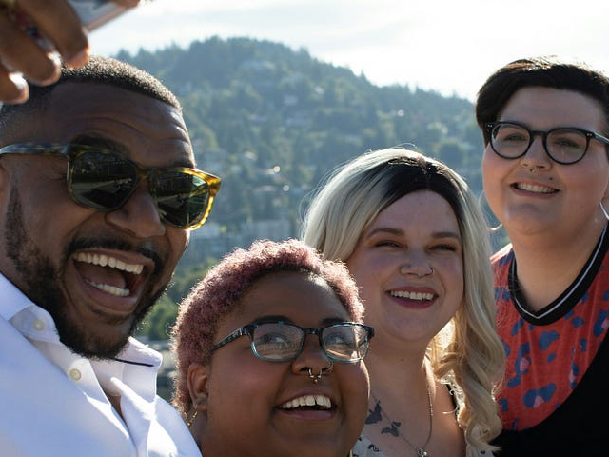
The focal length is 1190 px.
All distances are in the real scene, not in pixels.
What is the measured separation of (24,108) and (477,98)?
2.11m

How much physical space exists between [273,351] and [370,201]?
3.41 feet

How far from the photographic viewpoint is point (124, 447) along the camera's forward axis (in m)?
2.36

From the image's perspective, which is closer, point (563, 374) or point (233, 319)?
point (233, 319)

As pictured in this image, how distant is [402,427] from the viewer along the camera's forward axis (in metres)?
3.63

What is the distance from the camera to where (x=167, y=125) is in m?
2.59

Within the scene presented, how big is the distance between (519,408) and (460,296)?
0.46 meters

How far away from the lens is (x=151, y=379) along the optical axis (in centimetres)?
274

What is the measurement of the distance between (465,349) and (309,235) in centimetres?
65

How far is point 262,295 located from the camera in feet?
9.74

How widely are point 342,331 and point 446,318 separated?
939 mm

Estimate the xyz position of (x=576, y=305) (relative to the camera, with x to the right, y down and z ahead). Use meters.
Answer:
(0.89, 0.25, 3.86)

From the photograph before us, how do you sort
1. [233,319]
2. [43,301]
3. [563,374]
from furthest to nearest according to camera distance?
[563,374] > [233,319] > [43,301]

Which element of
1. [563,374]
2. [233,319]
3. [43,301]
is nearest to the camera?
[43,301]

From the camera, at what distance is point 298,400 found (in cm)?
285

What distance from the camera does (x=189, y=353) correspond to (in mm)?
3033

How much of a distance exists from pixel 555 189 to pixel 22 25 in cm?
284

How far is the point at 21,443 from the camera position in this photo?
2.13 m

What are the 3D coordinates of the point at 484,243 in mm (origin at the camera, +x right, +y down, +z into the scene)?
(599, 49, 3927)

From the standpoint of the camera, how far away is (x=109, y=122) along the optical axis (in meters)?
2.51

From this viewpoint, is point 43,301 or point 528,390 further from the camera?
point 528,390

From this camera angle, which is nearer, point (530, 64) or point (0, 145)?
point (0, 145)

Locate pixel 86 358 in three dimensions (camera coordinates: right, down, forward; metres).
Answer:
(-0.44, 0.26, 2.42)
